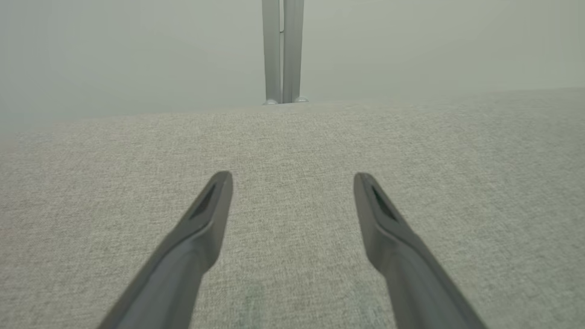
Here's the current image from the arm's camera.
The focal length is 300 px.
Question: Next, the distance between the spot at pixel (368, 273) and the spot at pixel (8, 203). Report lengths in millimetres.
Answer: I'd say 225 millimeters.

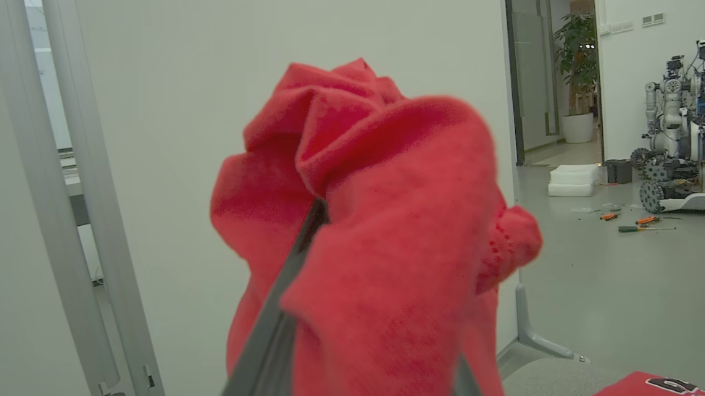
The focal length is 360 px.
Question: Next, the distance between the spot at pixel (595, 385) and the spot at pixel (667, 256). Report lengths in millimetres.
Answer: I'd say 1763 millimeters.

